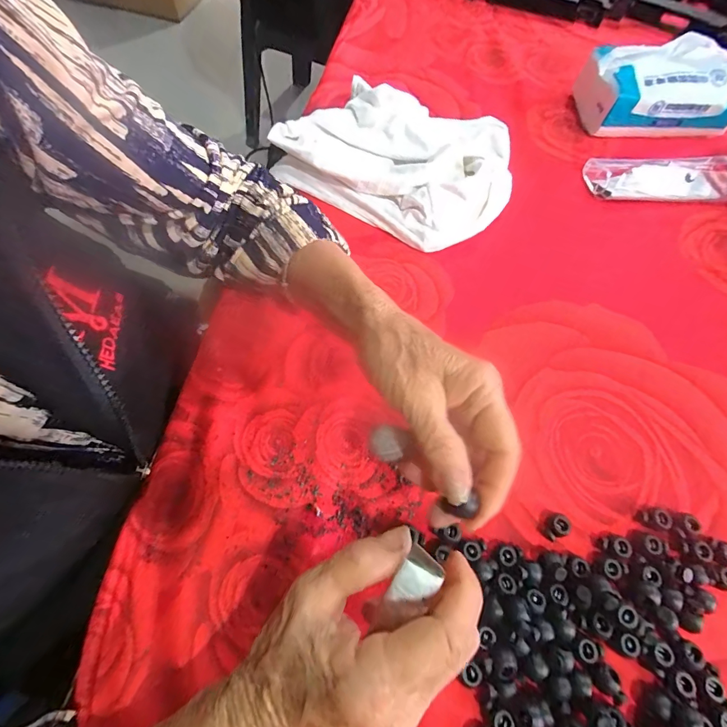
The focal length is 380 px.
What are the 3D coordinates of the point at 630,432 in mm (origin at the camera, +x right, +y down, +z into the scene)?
(208, 54, 299)

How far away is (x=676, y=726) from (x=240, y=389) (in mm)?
332

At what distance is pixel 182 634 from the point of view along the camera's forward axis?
22.4 cm

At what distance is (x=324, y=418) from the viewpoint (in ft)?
0.965

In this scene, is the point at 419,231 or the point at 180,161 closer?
the point at 180,161

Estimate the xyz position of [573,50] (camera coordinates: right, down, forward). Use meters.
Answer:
(0.284, -0.423, 0.518)

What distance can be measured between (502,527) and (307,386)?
0.174 metres

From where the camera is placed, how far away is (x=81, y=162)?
205mm

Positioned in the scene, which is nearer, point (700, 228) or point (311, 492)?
point (311, 492)

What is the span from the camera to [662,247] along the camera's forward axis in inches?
14.62

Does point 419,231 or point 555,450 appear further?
point 419,231

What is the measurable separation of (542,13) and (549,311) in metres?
0.498

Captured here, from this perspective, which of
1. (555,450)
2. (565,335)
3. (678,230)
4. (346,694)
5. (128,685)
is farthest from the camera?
(678,230)

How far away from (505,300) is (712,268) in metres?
0.207

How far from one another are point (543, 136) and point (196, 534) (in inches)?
20.77

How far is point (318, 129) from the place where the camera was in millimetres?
387

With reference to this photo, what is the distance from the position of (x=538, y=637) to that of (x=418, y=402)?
0.530 ft

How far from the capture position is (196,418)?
280mm

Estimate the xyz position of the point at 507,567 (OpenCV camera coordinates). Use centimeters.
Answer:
(9.4, 13.2, 24.8)

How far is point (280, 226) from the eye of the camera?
10.83 inches

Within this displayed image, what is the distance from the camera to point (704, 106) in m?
0.408

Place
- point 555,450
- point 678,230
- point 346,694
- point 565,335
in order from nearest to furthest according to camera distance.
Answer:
point 346,694 < point 555,450 < point 565,335 < point 678,230

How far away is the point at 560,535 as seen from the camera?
0.260 meters
